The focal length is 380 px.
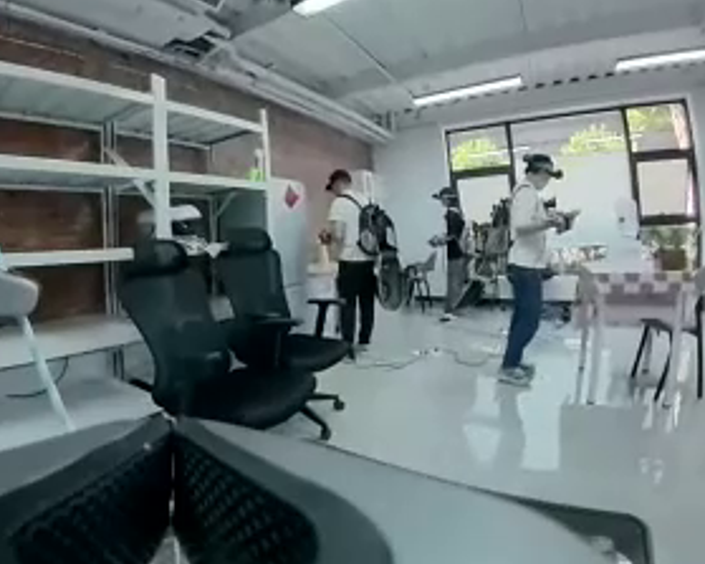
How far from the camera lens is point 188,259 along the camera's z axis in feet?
5.834

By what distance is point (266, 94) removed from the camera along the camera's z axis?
11.263 ft

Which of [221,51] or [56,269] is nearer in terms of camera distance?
[56,269]

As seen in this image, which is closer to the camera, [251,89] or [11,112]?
[11,112]

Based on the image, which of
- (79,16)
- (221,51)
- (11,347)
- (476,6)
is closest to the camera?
(11,347)

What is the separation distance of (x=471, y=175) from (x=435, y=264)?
1330mm

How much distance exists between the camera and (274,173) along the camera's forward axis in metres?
3.744

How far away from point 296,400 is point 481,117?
525.8 centimetres

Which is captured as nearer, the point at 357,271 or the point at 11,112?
the point at 11,112

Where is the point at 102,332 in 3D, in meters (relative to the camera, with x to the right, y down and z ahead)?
(-1.216, 0.291, 1.629)

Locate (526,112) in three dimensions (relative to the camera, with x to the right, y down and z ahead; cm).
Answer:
(252.2, -219.1, 524.9)

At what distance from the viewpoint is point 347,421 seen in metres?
2.309

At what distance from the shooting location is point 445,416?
2471 mm

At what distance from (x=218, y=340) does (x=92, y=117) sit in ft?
5.159

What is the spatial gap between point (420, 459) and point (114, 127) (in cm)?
264.6

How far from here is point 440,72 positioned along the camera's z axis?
3890 mm

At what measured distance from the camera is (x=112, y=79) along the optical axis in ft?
6.635

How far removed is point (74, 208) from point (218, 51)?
5.542 ft

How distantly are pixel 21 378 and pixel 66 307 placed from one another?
519 mm

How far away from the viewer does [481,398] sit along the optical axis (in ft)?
8.936

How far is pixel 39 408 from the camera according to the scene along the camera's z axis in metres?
1.497

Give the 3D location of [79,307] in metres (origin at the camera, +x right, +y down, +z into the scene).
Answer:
(-1.638, 0.200, 1.939)

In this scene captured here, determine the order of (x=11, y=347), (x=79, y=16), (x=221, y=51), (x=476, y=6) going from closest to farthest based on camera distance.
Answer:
(x=11, y=347)
(x=79, y=16)
(x=221, y=51)
(x=476, y=6)
